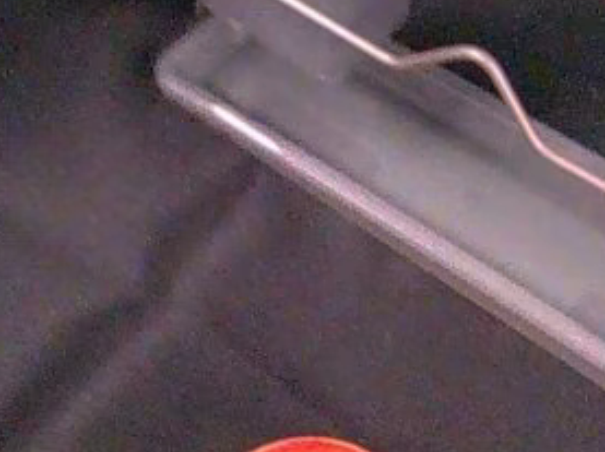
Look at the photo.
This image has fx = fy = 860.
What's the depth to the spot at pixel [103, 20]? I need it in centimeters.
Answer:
The spot at pixel [103, 20] sits about 33.6 cm away.
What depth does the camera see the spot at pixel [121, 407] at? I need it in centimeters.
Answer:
About 26.1 cm.
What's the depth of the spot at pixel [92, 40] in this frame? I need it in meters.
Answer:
That's 0.331 m.
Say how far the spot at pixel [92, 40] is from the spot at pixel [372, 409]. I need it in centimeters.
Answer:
Best guess: 17.7 cm.
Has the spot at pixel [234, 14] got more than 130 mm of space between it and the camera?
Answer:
Yes
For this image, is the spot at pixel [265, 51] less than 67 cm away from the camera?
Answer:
Yes
